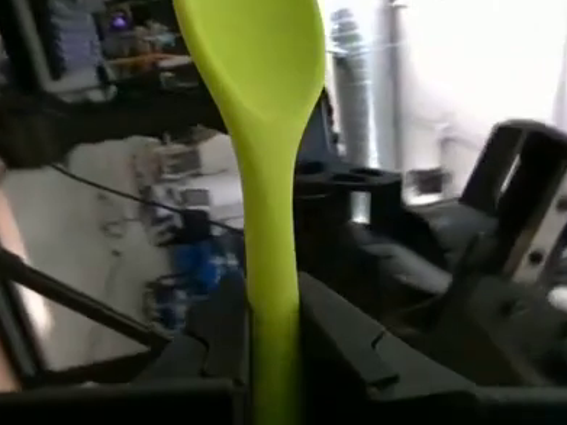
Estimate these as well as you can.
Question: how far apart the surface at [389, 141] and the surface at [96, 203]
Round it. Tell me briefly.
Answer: 2.9 m or so.

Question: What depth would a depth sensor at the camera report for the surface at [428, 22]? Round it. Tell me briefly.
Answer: Depth: 4.0 m.

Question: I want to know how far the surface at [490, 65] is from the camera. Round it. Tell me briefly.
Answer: That's 3.6 m.

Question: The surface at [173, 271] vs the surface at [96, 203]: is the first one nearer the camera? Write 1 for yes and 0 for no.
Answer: 0

